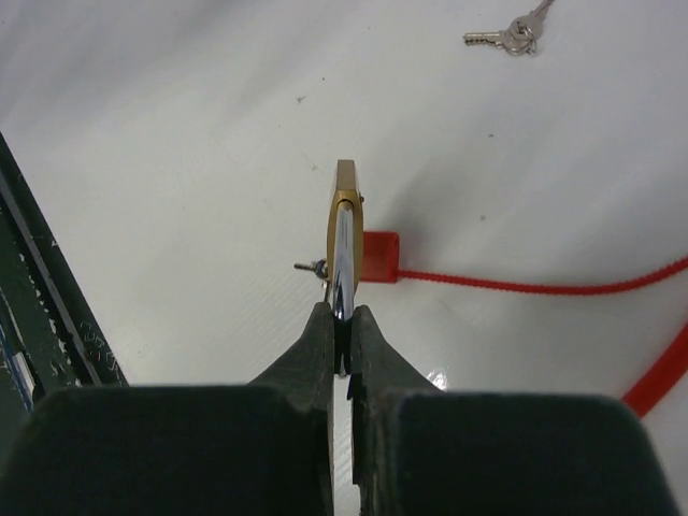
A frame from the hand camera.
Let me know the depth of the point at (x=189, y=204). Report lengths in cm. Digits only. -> 35.7
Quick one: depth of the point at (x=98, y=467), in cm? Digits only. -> 3.1
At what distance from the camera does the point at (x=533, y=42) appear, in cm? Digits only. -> 27.2
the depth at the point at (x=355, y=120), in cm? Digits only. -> 31.2
